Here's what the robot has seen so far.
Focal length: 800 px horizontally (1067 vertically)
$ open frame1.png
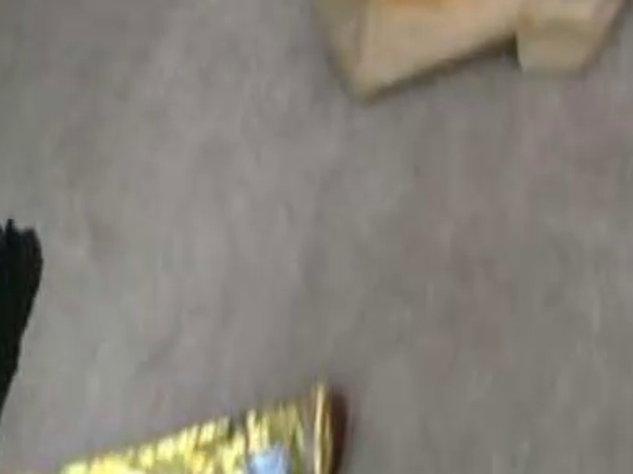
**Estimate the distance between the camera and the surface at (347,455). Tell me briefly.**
36.3 cm.

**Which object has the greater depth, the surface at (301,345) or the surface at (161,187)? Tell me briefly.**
the surface at (161,187)

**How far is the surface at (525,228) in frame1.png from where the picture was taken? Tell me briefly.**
About 38.1 cm.

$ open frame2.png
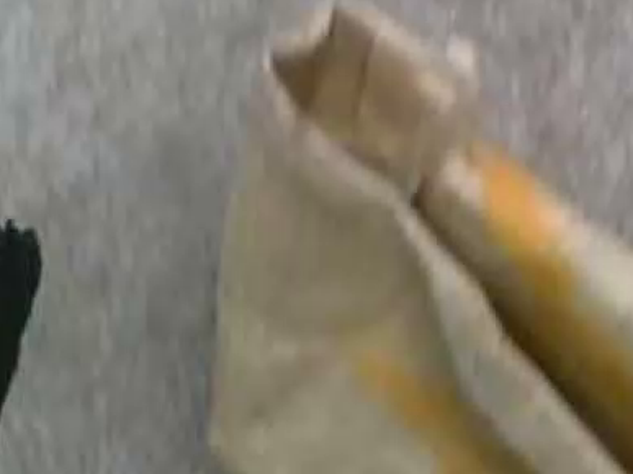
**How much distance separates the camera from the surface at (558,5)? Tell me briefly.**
21.7 cm or so.

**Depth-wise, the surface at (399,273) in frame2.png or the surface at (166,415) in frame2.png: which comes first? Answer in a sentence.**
The surface at (399,273) in frame2.png is closest.

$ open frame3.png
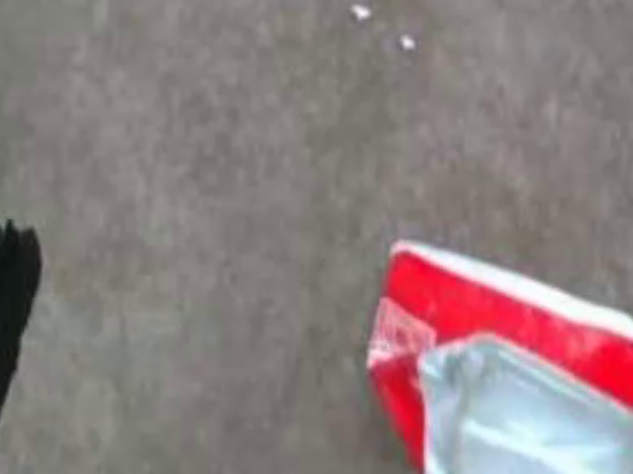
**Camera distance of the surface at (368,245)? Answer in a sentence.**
It's 37.0 cm away.

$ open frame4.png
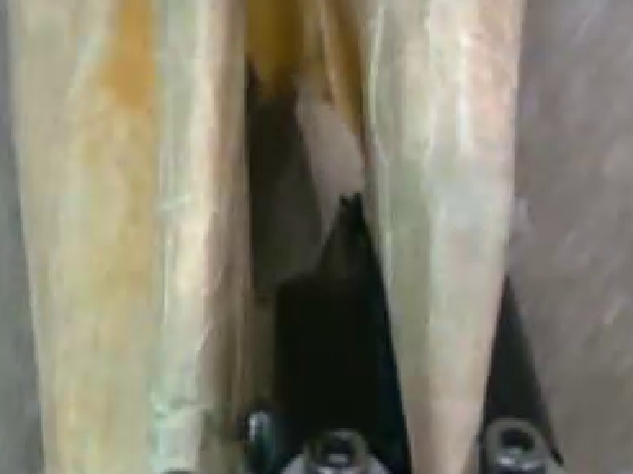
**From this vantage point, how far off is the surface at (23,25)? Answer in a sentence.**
I'd say 13.8 cm.

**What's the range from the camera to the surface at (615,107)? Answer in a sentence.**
The surface at (615,107) sits about 15.0 cm away.

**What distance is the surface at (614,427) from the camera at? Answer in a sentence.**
The depth is 14.4 cm.

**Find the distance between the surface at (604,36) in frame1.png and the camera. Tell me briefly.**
Looks like 40.2 cm.

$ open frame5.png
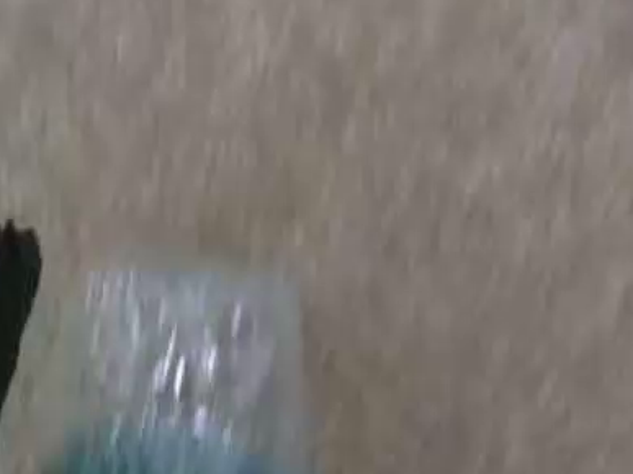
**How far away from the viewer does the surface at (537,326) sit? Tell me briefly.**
Roughly 22.7 cm.

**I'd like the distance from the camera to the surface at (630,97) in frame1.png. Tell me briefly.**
About 39.2 cm.

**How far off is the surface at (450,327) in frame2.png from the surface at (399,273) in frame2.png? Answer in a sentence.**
It comes to 1.1 cm.

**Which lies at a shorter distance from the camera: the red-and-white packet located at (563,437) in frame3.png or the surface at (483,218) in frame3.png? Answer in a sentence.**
That would be the red-and-white packet located at (563,437) in frame3.png.

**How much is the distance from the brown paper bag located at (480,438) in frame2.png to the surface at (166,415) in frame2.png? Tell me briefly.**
~6.4 cm

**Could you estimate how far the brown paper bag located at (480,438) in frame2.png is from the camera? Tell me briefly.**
About 14.1 cm from the camera.

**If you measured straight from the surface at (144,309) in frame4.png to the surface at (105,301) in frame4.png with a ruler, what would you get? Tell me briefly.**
Looks like 0.7 cm.

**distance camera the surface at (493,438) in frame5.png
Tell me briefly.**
About 22.2 cm from the camera.

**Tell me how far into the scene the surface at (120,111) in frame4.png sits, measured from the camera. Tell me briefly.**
Roughly 13.0 cm.

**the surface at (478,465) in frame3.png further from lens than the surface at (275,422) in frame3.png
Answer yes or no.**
No

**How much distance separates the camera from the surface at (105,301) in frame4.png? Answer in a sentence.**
Its depth is about 12.7 cm.

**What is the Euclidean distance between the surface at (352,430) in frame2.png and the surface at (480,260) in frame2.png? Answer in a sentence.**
I'd say 3.3 cm.

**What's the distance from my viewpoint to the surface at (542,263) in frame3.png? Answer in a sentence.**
It's about 35.3 cm away.

